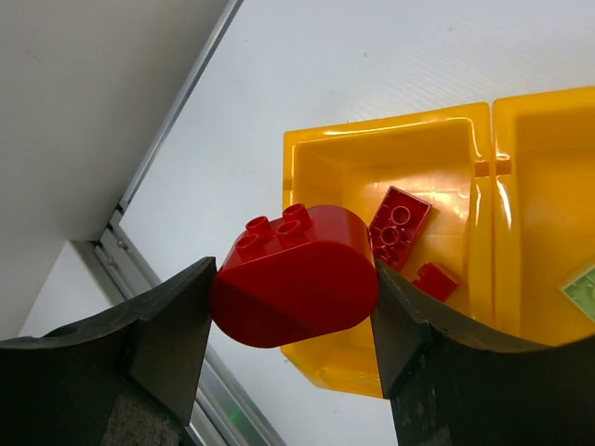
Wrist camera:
do i go right to grab the green lego at (x=581, y=286)?
Answer:
yes
how far the red round-topped lego at (x=296, y=274) from gripper fingers
Reply in plain English.
Answer:
The gap is 0.031 metres.
Project the fingertip-to-green lego at (x=581, y=286) vector onto the approach axis: how long is it? Reply in plain English.
Answer:
Looks like 0.021 metres.
